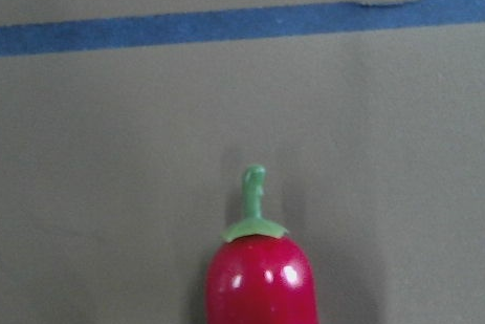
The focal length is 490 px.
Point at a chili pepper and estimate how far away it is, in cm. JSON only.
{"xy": [261, 295], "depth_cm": 13.2}
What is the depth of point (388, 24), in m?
0.160
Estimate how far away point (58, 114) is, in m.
0.159
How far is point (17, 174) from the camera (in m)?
0.159
